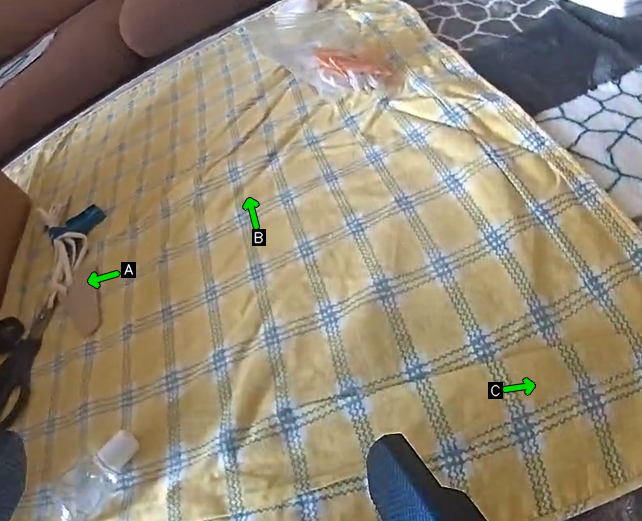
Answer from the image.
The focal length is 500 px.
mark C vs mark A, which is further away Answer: Mark A.
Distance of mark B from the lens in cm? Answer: About 31.2 centimeters.
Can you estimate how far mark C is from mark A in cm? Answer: About 28.7 centimeters.
